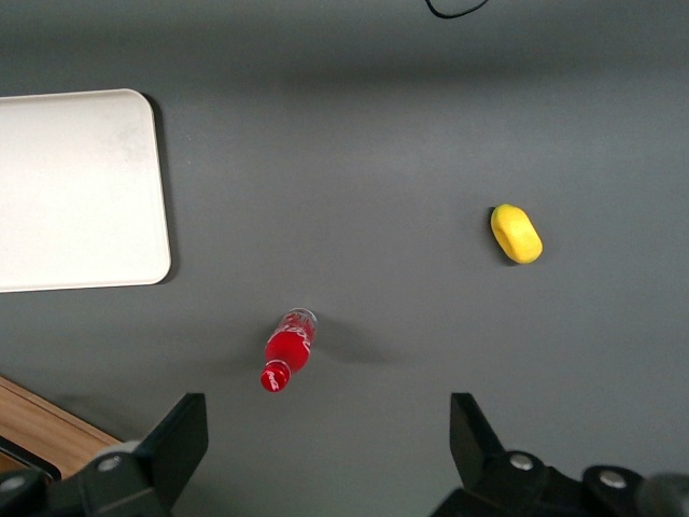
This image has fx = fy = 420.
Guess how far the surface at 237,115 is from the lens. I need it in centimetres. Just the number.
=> 57.1
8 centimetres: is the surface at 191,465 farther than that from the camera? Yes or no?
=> yes
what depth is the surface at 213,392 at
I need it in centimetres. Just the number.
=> 62.9
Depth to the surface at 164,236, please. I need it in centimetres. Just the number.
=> 59.6
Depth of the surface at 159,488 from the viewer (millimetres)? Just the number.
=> 108
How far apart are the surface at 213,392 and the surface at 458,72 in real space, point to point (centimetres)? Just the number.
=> 58.2
